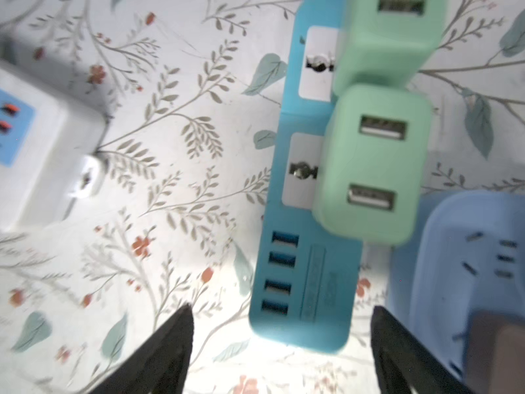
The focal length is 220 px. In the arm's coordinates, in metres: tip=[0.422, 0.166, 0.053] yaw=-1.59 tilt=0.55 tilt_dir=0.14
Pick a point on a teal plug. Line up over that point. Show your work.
Teal plug: pixel (378, 129)
Going straight down, the gripper lands at: (282, 305)
Error right in the image ≈ 0.032 m
Error up in the image ≈ 0.065 m
Image right, in the arm's axes = (cos(yaw), sin(yaw)) = (cos(-1.59), sin(-1.59)) = (-0.019, -1.000)
Image up, in the arm's axes = (-sin(yaw), cos(yaw)) = (1.000, -0.019)
Move = error right × image right + error up × image up = 0.032 × (-0.019, -1.000) + 0.065 × (1.000, -0.019) = (0.064, -0.033) m
Goal = tip + move = (0.422, 0.166) + (0.064, -0.033) = (0.486, 0.133) m
Distance to move = √(0.064² + (-0.033)²) = 0.072 m
Lined up already (within 0.02 m)? 0.072 ≥ 0.02, so no
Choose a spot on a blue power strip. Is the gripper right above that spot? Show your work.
Blue power strip: pixel (308, 261)
Going straight down, the gripper lands at: (282, 305)
Error right in the image ≈ 0.013 m
Error up in the image ≈ 0.020 m
Image right, in the arm's axes = (cos(yaw), sin(yaw)) = (cos(-1.59), sin(-1.59)) = (-0.019, -1.000)
Image up, in the arm's axes = (-sin(yaw), cos(yaw)) = (1.000, -0.019)
Move = error right × image right + error up × image up = 0.013 × (-0.019, -1.000) + 0.020 × (1.000, -0.019) = (0.020, -0.013) m
Goal = tip + move = (0.422, 0.166) + (0.020, -0.013) = (0.442, 0.153) m
Distance to move = √(0.020² + (-0.013)²) = 0.024 m
Lined up (within 0.02 m)? 0.024 ≥ 0.02, so no
